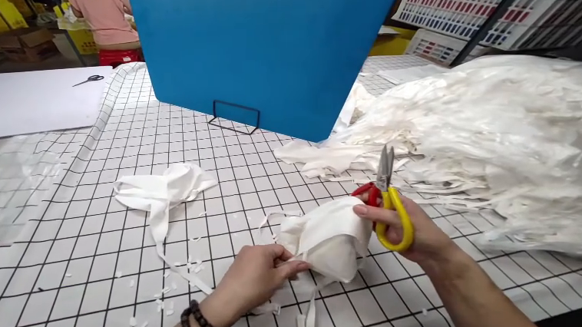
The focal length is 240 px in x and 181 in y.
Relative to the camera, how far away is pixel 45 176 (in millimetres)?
472

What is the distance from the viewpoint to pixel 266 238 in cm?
48.1

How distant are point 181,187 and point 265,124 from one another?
32.8 centimetres

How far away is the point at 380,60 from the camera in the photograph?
1282mm

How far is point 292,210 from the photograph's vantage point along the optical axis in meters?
0.53

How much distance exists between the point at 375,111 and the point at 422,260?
460 millimetres

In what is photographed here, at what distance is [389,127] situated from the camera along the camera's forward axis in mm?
689

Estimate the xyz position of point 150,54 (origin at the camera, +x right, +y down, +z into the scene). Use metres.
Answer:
(-0.390, -0.403, 0.560)

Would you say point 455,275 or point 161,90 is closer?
point 455,275

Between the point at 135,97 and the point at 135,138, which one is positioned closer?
the point at 135,138

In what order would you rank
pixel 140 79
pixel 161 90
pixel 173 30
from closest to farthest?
pixel 173 30
pixel 161 90
pixel 140 79

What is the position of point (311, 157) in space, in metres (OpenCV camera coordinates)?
(0.048, -0.024, 0.628)

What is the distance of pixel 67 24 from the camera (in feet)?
4.95

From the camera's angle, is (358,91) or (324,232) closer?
(324,232)

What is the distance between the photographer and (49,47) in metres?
2.07

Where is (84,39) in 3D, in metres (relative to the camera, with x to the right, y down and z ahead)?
(-2.506, -1.985, 2.231)

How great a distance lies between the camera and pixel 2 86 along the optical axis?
65.0cm

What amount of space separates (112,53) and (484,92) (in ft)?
7.62

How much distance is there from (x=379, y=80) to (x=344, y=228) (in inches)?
38.69

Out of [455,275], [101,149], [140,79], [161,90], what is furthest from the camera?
[140,79]

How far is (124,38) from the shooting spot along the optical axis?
1356mm

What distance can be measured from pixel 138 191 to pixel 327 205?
1.243ft

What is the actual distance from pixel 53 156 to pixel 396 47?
6.743ft
